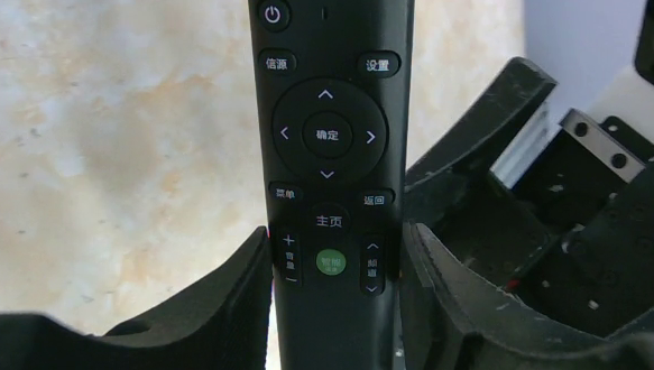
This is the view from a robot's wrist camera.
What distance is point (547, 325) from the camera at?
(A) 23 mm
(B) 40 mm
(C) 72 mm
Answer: C
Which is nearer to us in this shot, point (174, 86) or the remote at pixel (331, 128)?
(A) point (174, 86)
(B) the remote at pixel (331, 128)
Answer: B
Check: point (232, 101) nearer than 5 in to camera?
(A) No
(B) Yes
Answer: A
